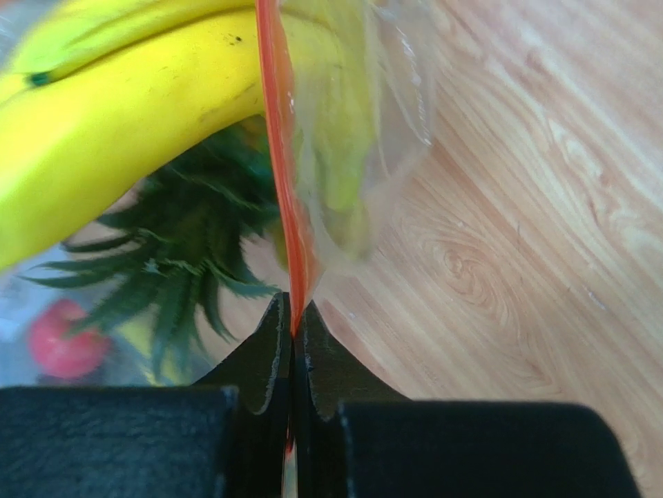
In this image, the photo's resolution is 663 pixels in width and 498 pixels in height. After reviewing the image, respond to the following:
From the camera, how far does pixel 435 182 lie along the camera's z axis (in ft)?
0.943

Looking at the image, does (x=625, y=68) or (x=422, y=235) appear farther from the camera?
(x=422, y=235)

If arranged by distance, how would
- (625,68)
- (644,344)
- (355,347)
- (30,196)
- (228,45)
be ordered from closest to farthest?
(30,196), (228,45), (625,68), (644,344), (355,347)

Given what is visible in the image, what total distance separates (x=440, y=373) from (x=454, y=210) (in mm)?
113

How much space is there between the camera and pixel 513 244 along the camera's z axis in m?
0.275

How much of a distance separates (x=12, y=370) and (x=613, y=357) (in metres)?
0.529

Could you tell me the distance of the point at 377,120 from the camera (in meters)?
0.271

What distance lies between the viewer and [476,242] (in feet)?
0.932

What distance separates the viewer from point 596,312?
262 mm

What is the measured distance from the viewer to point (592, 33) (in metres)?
0.236

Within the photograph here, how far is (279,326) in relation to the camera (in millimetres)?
114

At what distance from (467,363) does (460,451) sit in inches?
11.42

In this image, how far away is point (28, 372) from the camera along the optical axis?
44.1 centimetres

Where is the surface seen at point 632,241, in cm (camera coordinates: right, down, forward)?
(15.8, -0.4, 24.8)

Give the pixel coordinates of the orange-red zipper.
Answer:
[276, 156]

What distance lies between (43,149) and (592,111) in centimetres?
25.3

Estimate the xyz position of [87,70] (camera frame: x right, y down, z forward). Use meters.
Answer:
(-0.063, -0.046, 0.111)

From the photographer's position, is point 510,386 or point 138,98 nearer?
point 138,98
